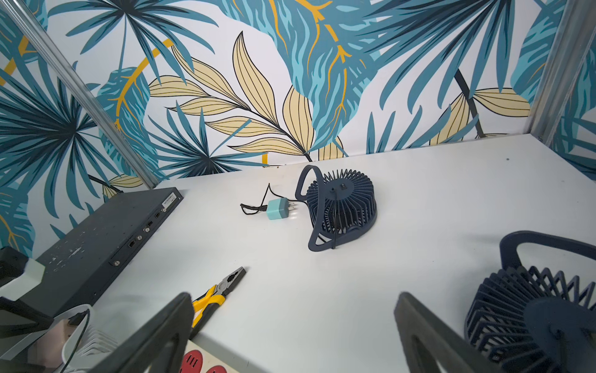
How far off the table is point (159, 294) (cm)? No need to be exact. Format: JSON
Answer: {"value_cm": 0}
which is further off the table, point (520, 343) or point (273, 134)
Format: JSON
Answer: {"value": "point (273, 134)"}
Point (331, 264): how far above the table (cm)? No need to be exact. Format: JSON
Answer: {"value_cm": 0}
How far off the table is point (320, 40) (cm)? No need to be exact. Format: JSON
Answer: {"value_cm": 27}
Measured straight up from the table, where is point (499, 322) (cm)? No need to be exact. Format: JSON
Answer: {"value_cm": 6}
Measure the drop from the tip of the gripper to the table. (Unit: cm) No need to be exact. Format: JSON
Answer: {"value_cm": 22}
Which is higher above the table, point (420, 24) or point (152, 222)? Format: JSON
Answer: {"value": "point (420, 24)"}
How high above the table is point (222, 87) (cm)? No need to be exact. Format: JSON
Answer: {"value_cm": 24}
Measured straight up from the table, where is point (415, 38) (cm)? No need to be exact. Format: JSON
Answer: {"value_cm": 22}
